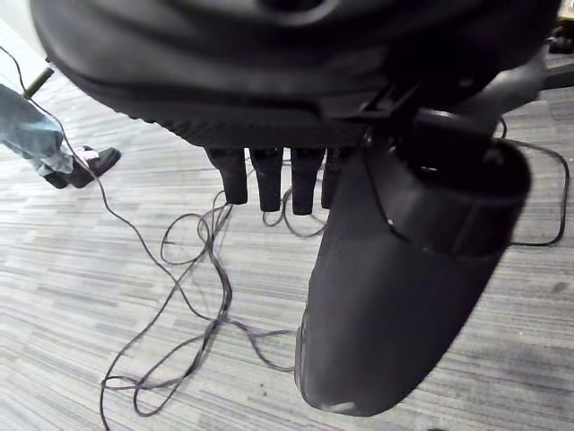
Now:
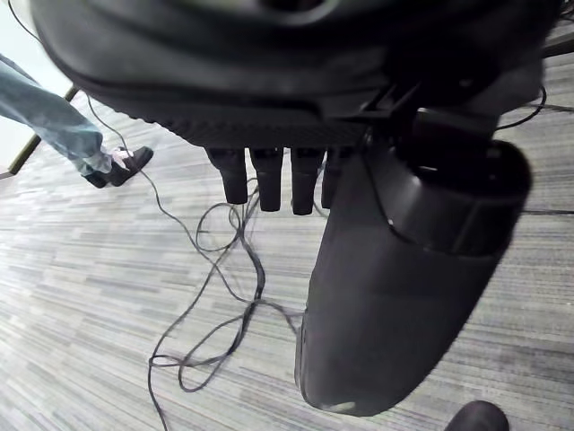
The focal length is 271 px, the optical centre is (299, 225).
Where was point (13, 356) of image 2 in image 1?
out of view
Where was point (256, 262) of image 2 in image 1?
[223, 278]
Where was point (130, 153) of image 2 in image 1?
[95, 154]
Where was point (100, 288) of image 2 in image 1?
[53, 299]
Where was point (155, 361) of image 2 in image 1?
[108, 383]
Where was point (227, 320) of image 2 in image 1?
[188, 339]
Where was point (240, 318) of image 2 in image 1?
[202, 337]
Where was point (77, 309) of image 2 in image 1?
[26, 321]
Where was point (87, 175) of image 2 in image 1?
[46, 175]
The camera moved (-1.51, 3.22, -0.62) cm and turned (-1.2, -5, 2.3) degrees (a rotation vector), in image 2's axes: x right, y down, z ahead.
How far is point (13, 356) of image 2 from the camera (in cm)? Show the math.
Match in image 1: out of view, so can't triangulate
Depth by eye ≈ 105.6 cm
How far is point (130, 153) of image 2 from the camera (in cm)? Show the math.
Match in image 1: (95, 154)
Lens distortion: small
With the camera's turn undone = (95, 154) rotated by (1.2, 5, -2.3) degrees = (126, 160)
Disparity in y = 160 − 153 = 7 px, too small to triangulate
Depth by eye ≈ 135.7 cm
